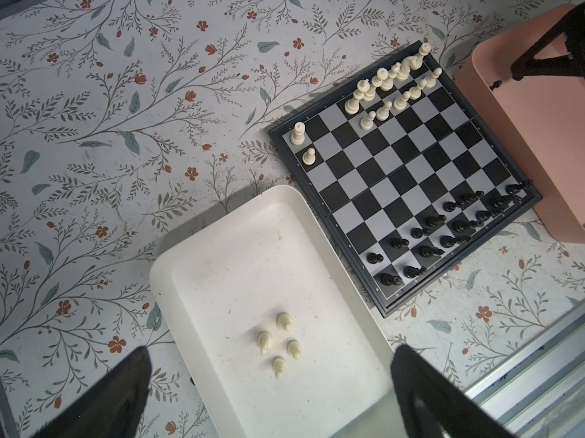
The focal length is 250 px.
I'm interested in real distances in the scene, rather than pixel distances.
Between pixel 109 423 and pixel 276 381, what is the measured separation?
0.792 feet

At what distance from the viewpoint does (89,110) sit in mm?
309

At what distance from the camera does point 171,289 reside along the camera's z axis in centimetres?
27.5

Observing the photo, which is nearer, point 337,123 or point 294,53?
point 337,123

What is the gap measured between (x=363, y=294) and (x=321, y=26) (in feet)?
1.18

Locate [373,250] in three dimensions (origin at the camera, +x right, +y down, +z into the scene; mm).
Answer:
(93, 35, 298)

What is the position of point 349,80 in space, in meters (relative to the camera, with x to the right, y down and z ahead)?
(0.079, -0.184, 0.359)

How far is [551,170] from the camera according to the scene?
1.186 ft

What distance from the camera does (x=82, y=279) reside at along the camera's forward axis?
0.895 feet

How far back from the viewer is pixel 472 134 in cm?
33.9

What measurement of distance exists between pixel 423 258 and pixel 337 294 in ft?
0.35

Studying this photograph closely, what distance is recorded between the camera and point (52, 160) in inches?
11.50

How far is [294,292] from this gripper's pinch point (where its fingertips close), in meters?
0.20

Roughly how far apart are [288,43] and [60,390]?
0.50 m

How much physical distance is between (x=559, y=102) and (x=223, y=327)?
54.2 cm

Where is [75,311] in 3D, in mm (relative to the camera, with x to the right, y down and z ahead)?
(-254, 101, 266)

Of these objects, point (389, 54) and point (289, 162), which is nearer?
point (289, 162)

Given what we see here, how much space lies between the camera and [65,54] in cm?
31.9

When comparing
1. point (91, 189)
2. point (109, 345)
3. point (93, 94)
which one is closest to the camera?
point (109, 345)

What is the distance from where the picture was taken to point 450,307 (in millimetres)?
317

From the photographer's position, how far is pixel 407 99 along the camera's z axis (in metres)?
0.33

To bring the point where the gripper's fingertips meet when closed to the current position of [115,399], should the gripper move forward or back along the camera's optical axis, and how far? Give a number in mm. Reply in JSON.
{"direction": "back", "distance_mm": 25}

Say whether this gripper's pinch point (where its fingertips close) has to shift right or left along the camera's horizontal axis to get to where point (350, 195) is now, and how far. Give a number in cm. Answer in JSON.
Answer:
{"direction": "right", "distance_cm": 7.8}

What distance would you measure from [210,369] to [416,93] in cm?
40.3

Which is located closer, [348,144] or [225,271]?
[225,271]

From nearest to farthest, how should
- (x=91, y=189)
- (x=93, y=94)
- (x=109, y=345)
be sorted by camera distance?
(x=109, y=345)
(x=91, y=189)
(x=93, y=94)

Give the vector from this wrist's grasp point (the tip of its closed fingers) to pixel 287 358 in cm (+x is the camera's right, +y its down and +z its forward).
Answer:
(0.2, 9.8, 18.7)
